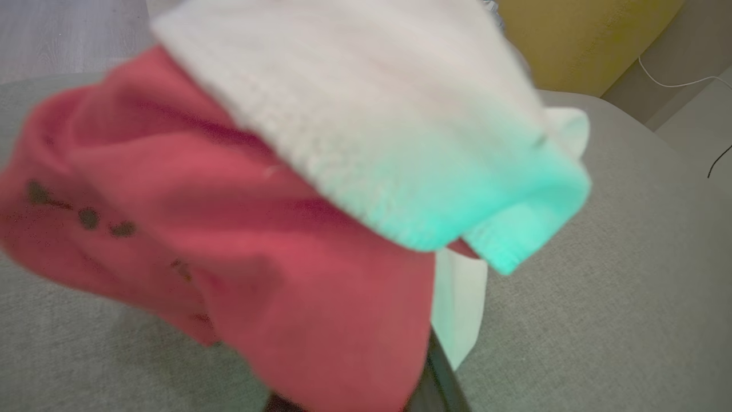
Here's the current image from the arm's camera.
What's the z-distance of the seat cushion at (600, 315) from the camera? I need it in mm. 201
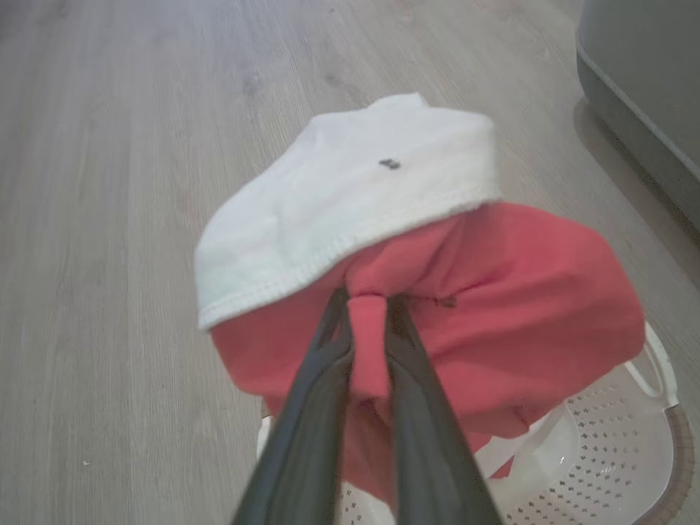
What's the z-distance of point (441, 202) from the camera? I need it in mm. 86
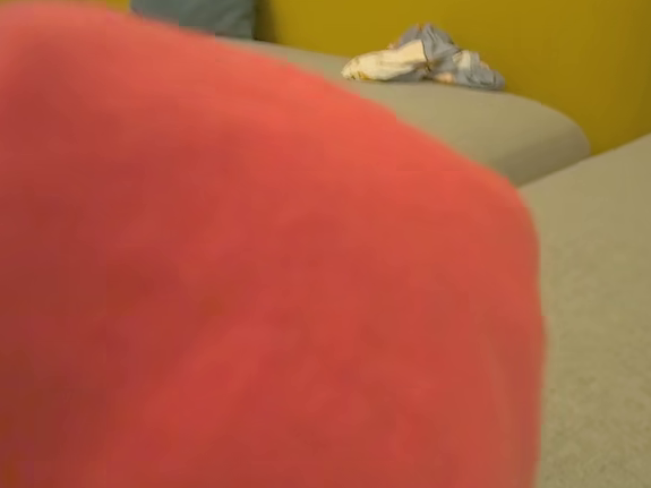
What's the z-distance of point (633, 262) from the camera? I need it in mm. 365
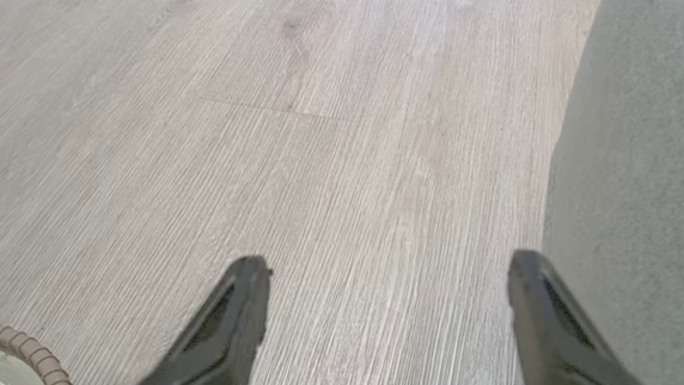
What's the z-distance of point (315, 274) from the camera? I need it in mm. 500
